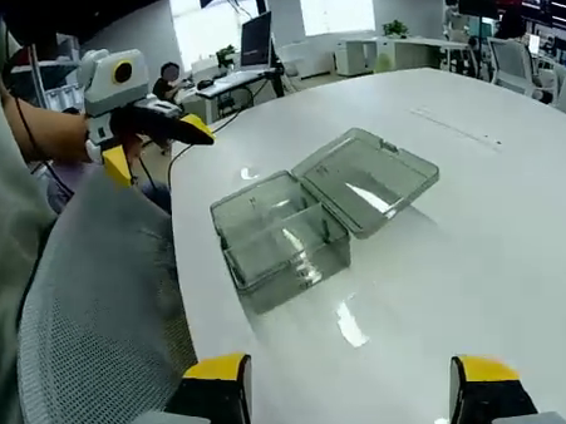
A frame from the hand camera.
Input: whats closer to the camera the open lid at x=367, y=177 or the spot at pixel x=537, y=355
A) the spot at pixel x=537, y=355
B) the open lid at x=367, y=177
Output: A
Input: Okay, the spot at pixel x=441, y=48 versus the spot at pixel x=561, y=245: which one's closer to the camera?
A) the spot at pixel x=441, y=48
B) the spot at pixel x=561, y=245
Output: B
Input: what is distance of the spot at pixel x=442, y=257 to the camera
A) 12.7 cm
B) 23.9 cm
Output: B
